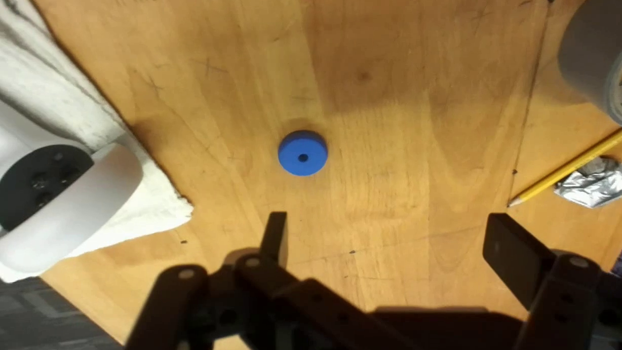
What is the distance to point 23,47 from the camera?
0.692ft

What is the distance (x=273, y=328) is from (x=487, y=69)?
0.767 ft

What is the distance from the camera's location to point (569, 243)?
0.393 m

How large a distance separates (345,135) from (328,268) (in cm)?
16.7

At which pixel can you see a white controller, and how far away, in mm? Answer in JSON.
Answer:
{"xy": [68, 203], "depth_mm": 196}

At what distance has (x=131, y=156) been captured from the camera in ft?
0.773

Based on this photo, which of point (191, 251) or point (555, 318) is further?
point (191, 251)

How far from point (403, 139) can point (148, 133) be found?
188 millimetres

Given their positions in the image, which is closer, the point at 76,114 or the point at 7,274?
the point at 76,114

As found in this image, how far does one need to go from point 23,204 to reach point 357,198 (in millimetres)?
237

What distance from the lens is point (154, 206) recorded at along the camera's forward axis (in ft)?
0.988

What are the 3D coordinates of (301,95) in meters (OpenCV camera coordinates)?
(-0.007, -0.055, 0.256)

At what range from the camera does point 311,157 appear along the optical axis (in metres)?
0.279

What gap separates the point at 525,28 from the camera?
238 mm

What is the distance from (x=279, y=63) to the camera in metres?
0.240

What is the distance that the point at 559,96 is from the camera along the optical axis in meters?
0.274

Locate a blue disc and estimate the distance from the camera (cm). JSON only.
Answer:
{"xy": [303, 154], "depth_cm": 28.3}

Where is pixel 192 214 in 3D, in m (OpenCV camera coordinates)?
(-0.102, 0.034, 0.321)

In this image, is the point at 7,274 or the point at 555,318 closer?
the point at 555,318
